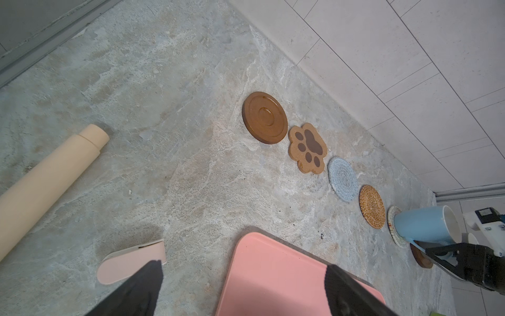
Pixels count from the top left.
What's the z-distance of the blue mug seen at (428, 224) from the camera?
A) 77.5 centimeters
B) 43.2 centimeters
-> B
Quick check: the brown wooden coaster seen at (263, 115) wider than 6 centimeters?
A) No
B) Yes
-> B
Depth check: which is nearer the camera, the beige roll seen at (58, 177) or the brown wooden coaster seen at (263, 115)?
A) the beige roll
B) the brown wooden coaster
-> A
